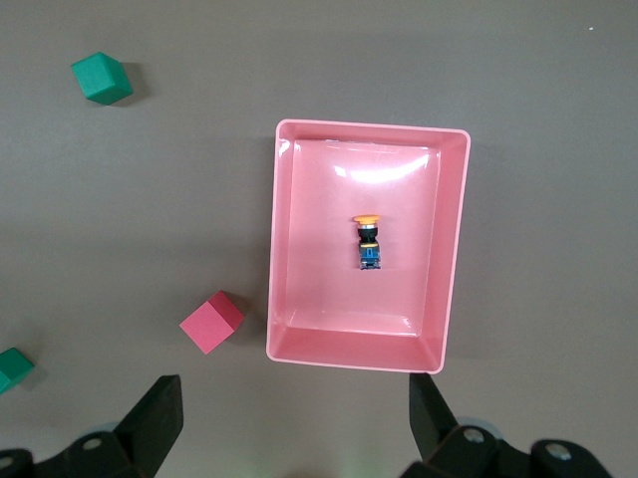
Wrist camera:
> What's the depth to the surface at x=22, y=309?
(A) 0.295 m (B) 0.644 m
(B)
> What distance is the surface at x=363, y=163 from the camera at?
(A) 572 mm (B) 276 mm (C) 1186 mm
(A)
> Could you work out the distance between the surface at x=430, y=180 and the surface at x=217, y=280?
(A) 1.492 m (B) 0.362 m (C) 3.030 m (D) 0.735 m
(B)
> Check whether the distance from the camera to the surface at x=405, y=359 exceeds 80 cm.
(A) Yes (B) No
(B)
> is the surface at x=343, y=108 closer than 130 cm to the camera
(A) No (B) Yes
(B)
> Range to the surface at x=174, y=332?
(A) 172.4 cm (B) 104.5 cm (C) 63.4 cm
(C)
